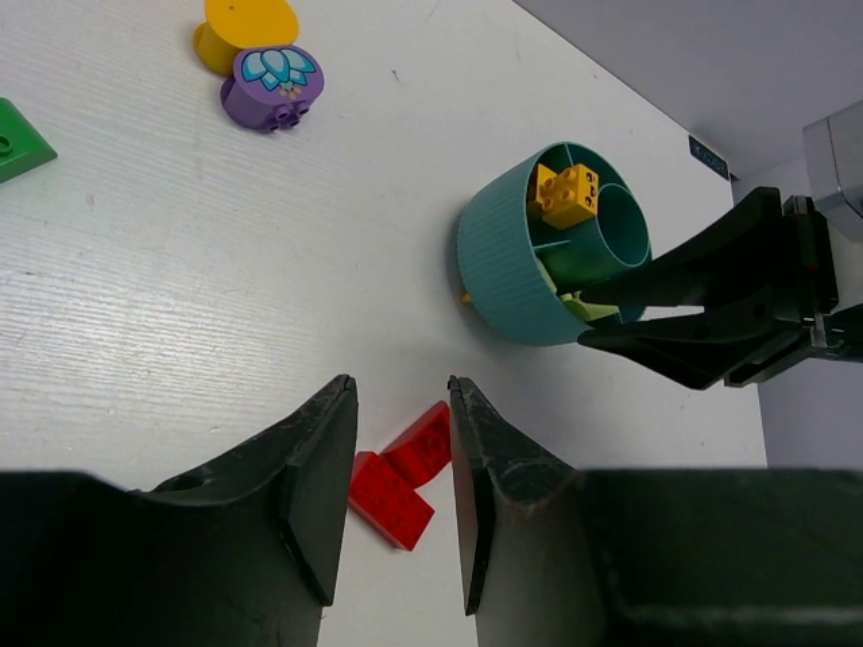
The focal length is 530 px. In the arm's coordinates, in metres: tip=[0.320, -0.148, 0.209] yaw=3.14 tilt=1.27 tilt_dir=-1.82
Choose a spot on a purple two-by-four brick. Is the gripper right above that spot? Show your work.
Purple two-by-four brick: pixel (274, 86)
Where the gripper would land: (206, 439)
Offset right in the picture ≈ 0.005 m
Offset up in the picture ≈ 0.218 m
Picture right, in the arm's axes = (cos(yaw), sin(yaw)) = (cos(3.14), sin(3.14)) = (-1.000, 0.002)
Picture up, in the arm's axes = (-sin(yaw), cos(yaw)) = (-0.002, -1.000)
Move = offset right × picture right + offset up × picture up = 0.005 × (-1.000, 0.002) + 0.218 × (-0.002, -1.000) = (-0.005, -0.218) m
Goal = tip + move = (0.320, -0.148) + (-0.005, -0.218) = (0.315, -0.366) m
Distance to move = √((-0.005)² + (-0.218)²) = 0.218 m
Lined up (within 0.02 m)? 0.218 ≥ 0.02, so no
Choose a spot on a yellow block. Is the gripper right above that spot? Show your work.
Yellow block: pixel (237, 26)
Where the gripper would land: (206, 439)
Offset right in the picture ≈ -0.022 m, after correcting for the viewing angle (in raw pixels, the point is right of the landing spot)
Offset up in the picture ≈ 0.250 m
Picture right, in the arm's axes = (cos(yaw), sin(yaw)) = (cos(3.14), sin(3.14)) = (-1.000, 0.002)
Picture up, in the arm's axes = (-sin(yaw), cos(yaw)) = (-0.002, -1.000)
Move = offset right × picture right + offset up × picture up = -0.022 × (-1.000, 0.002) + 0.250 × (-0.002, -1.000) = (0.021, -0.250) m
Goal = tip + move = (0.320, -0.148) + (0.021, -0.250) = (0.341, -0.398) m
Distance to move = √(0.021² + (-0.250)²) = 0.251 m
Lined up (within 0.02 m)? 0.251 ≥ 0.02, so no
